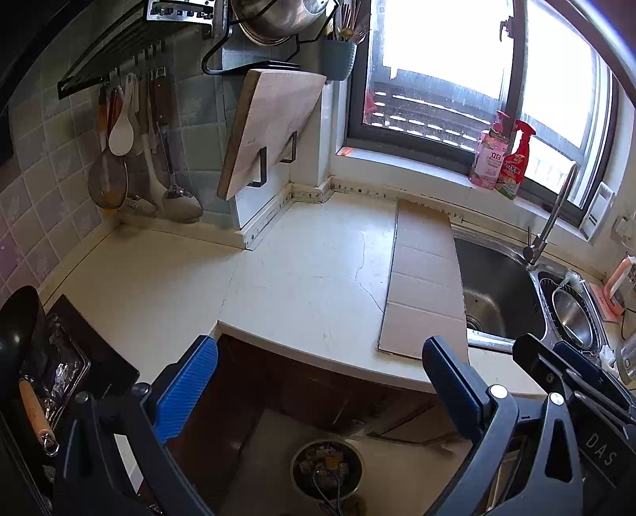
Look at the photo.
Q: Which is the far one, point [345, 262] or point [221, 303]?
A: point [345, 262]
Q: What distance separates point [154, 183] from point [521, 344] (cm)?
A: 61
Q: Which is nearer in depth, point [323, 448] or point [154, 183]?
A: point [154, 183]
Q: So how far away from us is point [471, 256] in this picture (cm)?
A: 64
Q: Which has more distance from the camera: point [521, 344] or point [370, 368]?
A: point [370, 368]
